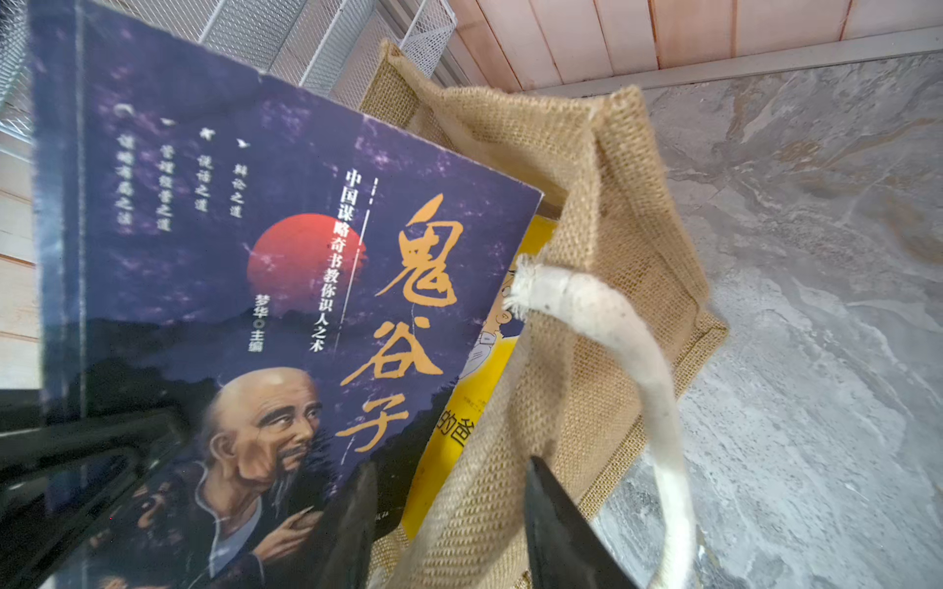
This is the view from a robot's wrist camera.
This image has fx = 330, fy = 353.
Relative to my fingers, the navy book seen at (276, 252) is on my left.
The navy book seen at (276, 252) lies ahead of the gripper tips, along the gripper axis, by 30 mm.
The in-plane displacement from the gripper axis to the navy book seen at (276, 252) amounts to 53 mm left and 53 mm up.
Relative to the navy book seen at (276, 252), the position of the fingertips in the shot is lower.
